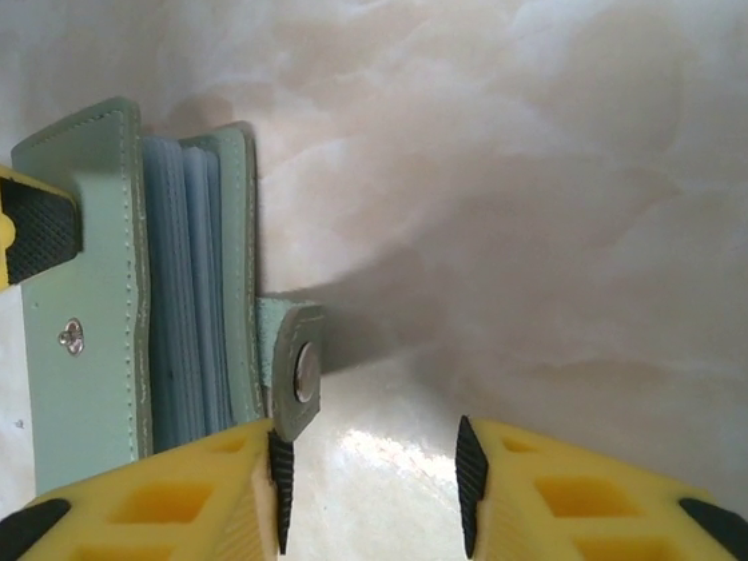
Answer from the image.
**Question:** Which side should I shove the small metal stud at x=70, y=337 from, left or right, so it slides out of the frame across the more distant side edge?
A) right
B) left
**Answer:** B

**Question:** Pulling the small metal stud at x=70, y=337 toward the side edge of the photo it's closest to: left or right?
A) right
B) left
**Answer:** B

